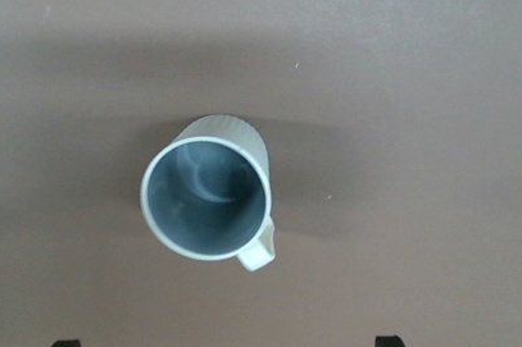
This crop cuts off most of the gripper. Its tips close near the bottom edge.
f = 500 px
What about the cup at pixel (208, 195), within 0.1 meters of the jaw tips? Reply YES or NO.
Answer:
NO
